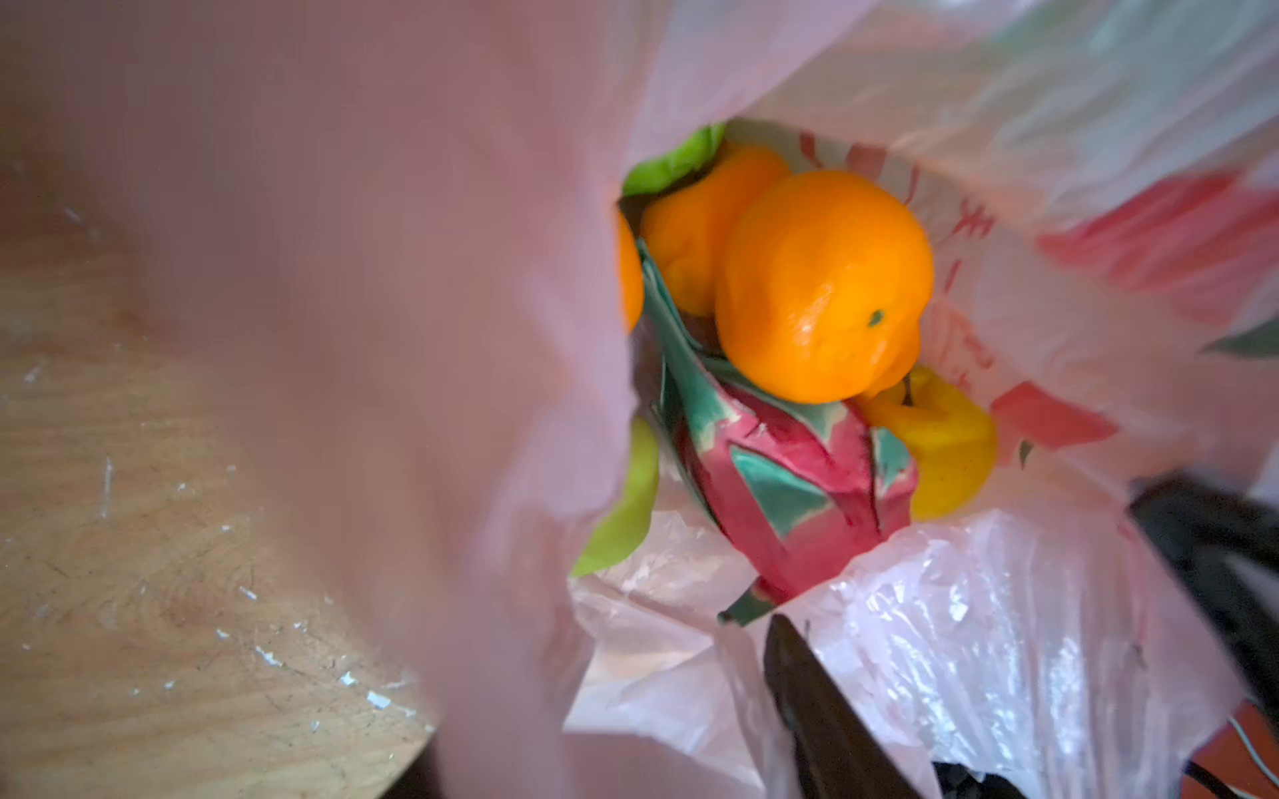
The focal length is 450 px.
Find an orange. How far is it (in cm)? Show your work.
Location: (823, 292)
Opposite edges: (723, 266), (923, 309)
Size in pixels = sqrt((923 - 723)**2 + (309 - 266)**2) = 205 px
Physical size ~ 6.3 cm
Depth = focal length * physical size / size in pixels = 450 * 6.3 / 205 = 13.8 cm
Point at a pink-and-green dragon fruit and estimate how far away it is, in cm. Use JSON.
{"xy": [801, 478], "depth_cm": 16.6}
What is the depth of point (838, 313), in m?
0.136
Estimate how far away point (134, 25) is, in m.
0.164
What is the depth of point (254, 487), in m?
0.184
